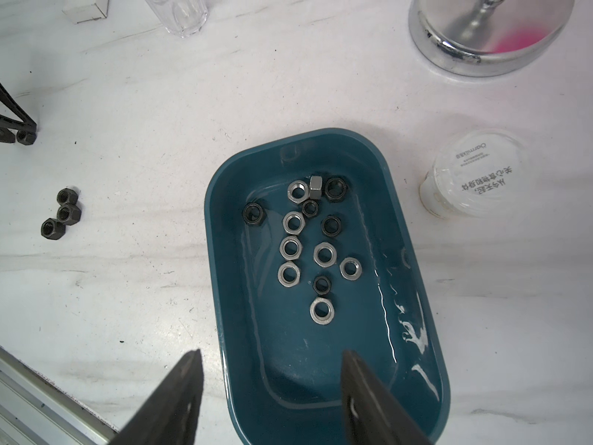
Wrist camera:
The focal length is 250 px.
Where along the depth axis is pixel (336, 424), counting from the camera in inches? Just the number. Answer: 8.6
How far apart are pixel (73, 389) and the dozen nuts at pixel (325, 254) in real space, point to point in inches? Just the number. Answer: 12.8
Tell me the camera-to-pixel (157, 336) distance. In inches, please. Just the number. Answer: 10.6
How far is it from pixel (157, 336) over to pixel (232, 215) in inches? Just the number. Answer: 6.1
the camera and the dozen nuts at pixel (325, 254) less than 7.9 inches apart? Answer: no
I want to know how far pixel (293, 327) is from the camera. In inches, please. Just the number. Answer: 10.1
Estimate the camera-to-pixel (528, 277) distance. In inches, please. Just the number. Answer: 9.9
